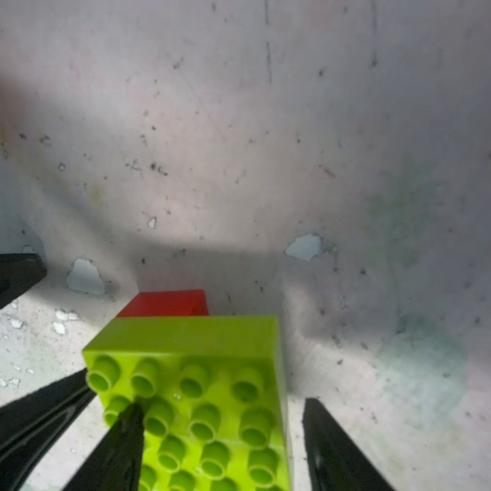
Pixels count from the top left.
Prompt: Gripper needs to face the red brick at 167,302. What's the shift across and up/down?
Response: Left: 2.1 cm and up: 2.0 cm.

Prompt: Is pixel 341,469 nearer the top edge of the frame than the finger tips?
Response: No.

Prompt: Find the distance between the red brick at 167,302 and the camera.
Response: ~11.3 cm.

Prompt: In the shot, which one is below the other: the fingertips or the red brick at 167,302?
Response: The fingertips.

